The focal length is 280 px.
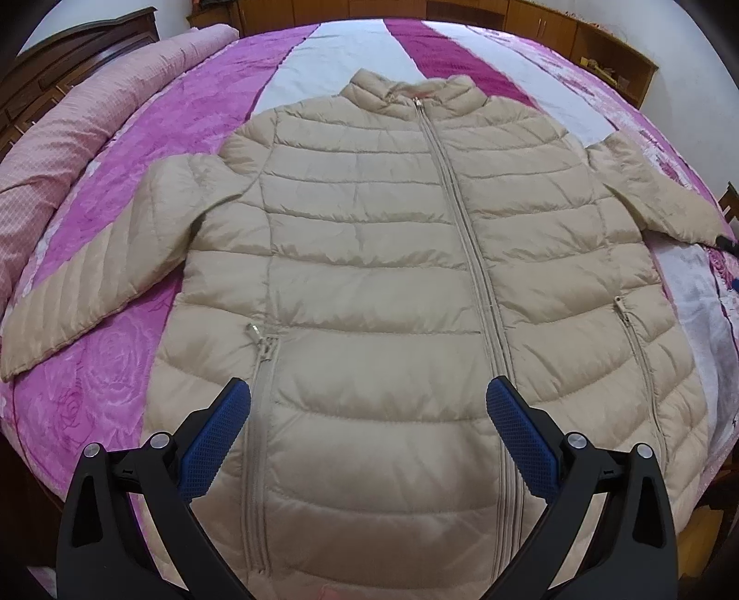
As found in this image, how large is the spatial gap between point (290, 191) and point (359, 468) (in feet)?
0.69

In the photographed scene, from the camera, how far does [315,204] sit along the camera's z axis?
0.697 ft

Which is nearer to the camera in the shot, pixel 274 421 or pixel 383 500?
pixel 383 500

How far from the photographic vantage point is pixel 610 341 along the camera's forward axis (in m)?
0.14

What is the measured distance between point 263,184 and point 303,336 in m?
0.15

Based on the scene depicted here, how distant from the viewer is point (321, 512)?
111 millimetres

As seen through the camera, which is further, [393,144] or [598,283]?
[393,144]

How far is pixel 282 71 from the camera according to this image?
1.379 ft

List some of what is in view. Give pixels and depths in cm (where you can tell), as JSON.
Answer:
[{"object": "rolled pink quilt", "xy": [60, 138]}, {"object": "beige quilted puffer jacket", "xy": [369, 258], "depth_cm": 18.4}]

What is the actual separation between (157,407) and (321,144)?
267mm

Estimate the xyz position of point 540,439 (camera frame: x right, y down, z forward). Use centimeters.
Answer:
(5.0, 4.0, 6.5)

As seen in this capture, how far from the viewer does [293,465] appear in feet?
0.41

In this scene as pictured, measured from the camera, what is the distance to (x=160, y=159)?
0.742 ft

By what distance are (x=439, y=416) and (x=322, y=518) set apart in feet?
0.26

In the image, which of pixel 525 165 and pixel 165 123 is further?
pixel 165 123

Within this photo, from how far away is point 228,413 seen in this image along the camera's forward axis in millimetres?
87

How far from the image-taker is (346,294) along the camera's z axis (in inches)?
6.75

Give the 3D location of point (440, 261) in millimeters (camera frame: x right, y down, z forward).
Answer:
(48, -27, 181)
